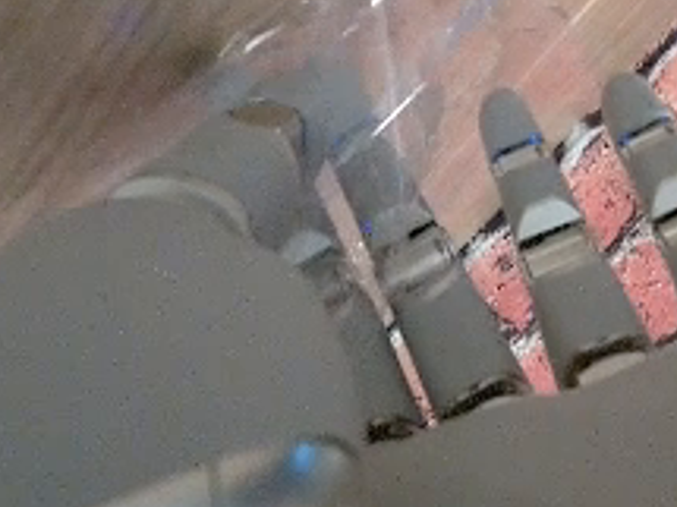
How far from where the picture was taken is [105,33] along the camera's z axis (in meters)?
0.14

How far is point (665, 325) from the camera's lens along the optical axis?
0.46 meters

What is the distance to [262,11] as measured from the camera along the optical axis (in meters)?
0.16

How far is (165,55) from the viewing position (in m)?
0.16

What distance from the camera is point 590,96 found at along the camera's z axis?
1.442ft

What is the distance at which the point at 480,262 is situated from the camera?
1.676 feet
